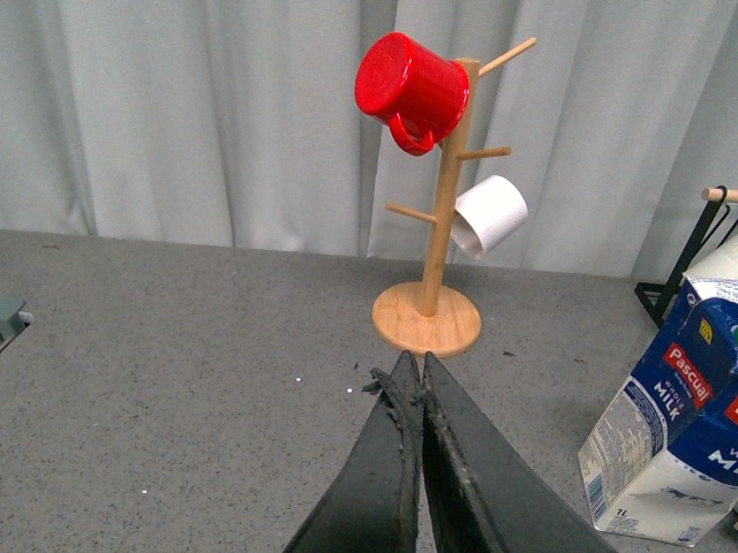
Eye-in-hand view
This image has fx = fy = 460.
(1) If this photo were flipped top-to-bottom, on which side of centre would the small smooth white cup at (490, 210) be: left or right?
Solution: right
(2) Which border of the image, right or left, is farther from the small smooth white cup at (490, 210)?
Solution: left
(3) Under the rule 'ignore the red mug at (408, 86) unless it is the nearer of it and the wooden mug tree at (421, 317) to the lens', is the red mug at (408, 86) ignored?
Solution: no
